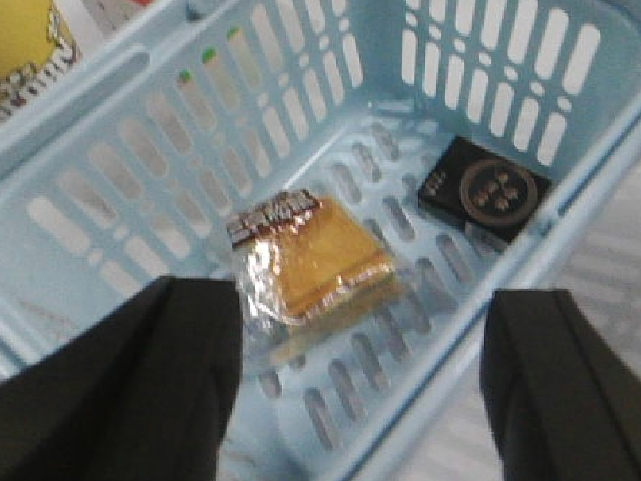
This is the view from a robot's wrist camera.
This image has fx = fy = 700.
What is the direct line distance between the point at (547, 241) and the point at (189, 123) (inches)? Taking depth into account, the point at (547, 241) and the point at (189, 123) are 8.5 inches apart.
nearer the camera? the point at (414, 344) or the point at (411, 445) Weighing the point at (414, 344) against the point at (411, 445) for camera distance, the nearer is the point at (411, 445).
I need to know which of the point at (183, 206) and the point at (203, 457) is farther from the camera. Of the point at (183, 206) and the point at (203, 457), the camera is farther from the point at (183, 206).
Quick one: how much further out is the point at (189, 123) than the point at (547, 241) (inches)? The distance from the camera to the point at (189, 123) exceeds that to the point at (547, 241) by 5.1 inches.
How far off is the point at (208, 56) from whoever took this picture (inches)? In this image, the depth of the point at (208, 56) is roughly 14.8 inches.
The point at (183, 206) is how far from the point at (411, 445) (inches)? The direct distance between the point at (411, 445) and the point at (183, 206) works out to 9.7 inches.
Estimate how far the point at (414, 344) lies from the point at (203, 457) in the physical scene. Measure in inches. Measured point to point, the point at (203, 457) and the point at (414, 344) are 13.9 inches apart.
